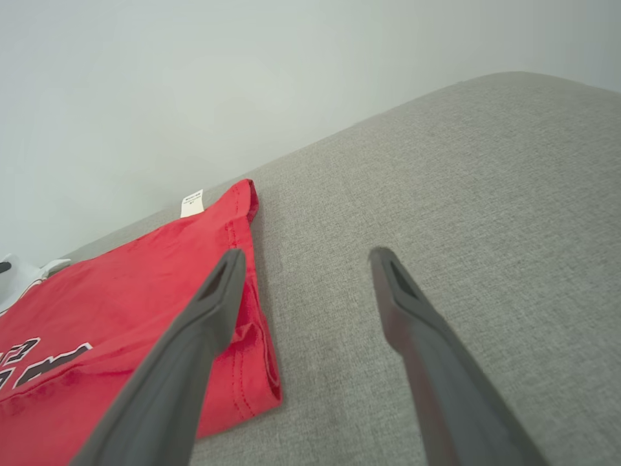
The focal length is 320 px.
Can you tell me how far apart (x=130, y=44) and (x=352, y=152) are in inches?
13.52

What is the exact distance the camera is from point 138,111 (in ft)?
1.51

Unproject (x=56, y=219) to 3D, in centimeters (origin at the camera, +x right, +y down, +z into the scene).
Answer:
(-45.6, -2.4, 54.5)

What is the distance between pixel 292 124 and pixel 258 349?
1.367ft

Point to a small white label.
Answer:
(193,202)

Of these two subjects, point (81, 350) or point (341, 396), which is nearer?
point (341, 396)

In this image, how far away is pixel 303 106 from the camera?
492mm

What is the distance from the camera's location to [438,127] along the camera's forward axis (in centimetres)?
31.2

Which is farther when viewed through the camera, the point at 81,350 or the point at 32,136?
the point at 32,136

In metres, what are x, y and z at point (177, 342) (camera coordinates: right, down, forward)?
(-0.031, 0.025, 0.072)

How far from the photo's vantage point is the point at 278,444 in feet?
0.47

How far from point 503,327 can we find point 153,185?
537 mm

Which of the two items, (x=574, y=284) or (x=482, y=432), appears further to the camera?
(x=574, y=284)

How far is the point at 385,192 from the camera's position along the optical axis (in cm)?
25.2

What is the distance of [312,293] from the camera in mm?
198

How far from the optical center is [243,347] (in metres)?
0.17

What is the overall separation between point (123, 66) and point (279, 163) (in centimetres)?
27.0

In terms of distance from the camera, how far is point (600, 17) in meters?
0.43
